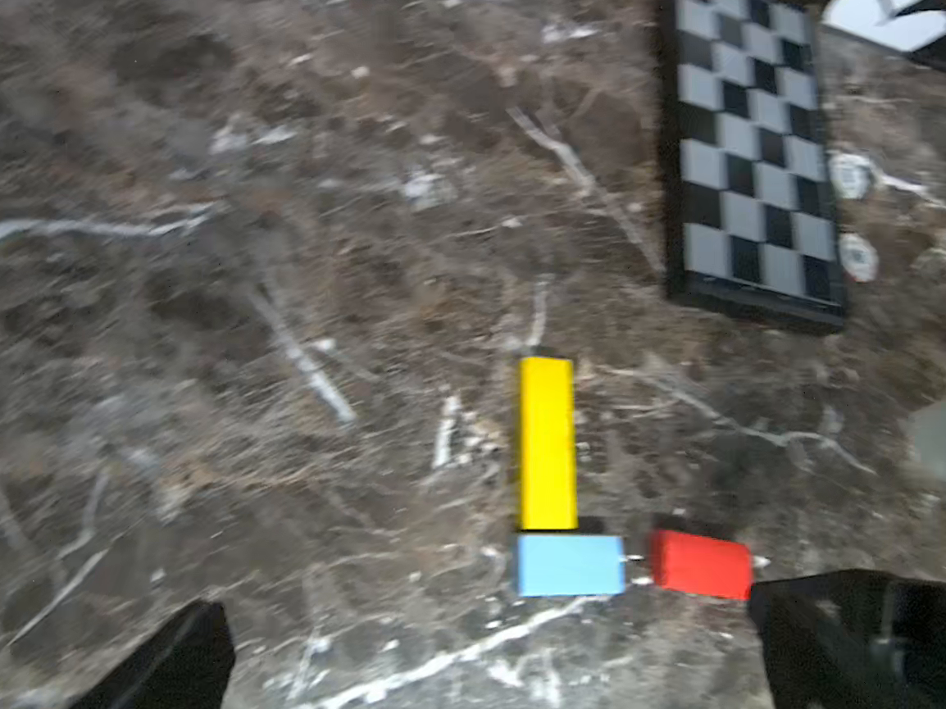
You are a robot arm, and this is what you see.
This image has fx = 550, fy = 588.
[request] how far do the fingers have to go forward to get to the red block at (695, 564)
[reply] 158 millimeters
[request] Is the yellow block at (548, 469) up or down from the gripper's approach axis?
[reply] down
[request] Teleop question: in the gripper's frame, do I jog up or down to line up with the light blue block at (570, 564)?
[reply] down
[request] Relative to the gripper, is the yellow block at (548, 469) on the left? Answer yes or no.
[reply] no
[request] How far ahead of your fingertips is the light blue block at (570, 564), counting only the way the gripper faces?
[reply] 143 millimeters
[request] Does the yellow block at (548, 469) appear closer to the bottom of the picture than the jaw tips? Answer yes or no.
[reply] no
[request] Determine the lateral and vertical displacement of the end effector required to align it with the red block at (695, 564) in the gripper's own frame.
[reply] 119 millimeters right, 177 millimeters down
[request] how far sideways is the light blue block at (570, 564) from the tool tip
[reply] 44 millimeters right
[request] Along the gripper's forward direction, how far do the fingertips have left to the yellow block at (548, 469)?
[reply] 174 millimeters
